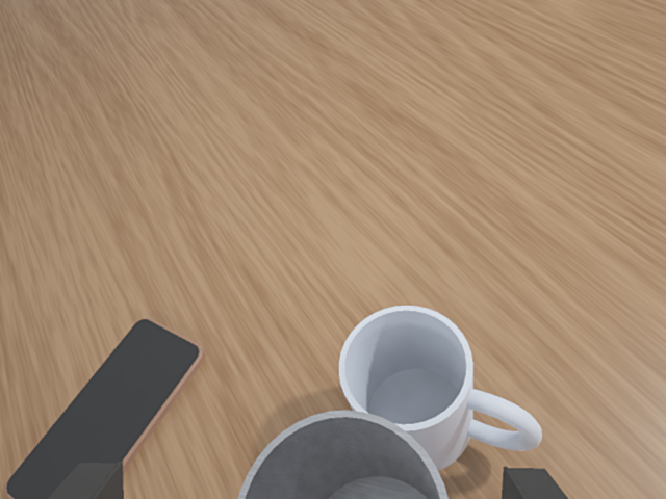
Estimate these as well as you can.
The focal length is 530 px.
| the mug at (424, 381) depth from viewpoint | 13 in |
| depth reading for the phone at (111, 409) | 15 in |
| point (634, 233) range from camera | 15 in |
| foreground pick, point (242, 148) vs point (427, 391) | point (427, 391) |
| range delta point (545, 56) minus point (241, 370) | 5 in |
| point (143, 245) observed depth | 18 in |
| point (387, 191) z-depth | 18 in |
